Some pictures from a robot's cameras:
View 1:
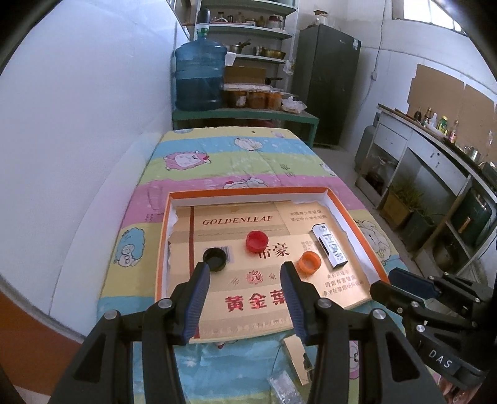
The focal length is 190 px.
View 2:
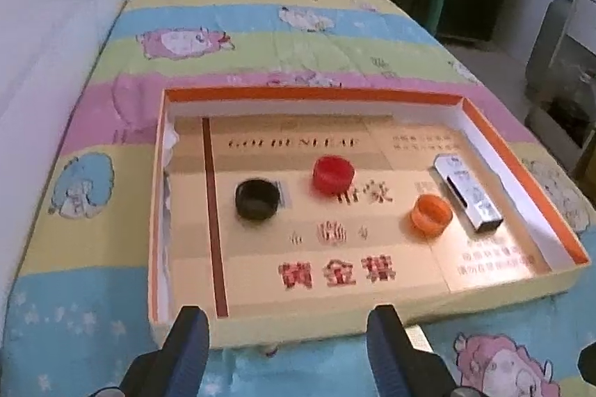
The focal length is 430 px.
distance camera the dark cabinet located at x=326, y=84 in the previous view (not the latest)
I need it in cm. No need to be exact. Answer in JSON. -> {"value_cm": 152}
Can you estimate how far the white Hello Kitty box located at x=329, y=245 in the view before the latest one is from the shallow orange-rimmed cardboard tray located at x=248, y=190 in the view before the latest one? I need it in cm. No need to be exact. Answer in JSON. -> {"value_cm": 16}
